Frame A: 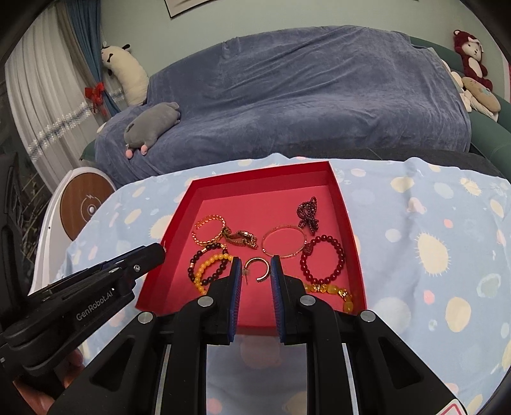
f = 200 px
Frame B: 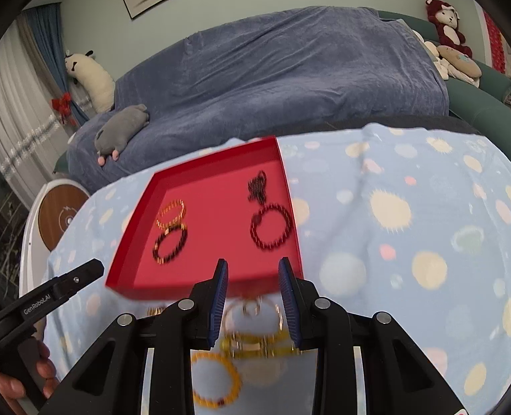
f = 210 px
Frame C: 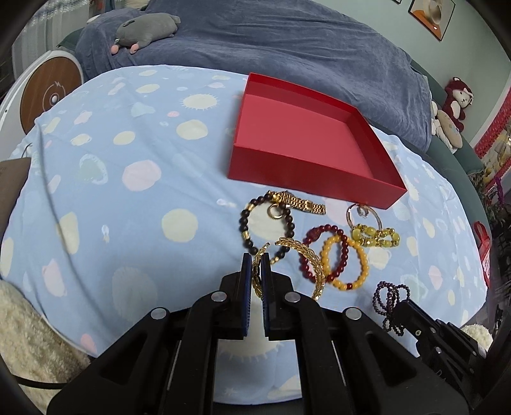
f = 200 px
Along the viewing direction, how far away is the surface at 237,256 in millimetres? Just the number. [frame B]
242
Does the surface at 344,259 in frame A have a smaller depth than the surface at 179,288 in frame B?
no
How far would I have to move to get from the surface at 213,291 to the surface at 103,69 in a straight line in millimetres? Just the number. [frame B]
2108
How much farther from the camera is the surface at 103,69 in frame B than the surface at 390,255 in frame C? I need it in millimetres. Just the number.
927
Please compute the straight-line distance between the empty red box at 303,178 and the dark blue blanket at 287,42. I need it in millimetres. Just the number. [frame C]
1180
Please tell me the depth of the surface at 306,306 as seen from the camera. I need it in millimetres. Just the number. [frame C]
67
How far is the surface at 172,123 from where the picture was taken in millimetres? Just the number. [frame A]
1127
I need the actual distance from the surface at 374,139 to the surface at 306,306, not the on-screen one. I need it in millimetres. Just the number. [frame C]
338
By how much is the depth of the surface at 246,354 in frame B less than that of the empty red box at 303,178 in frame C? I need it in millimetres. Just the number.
53
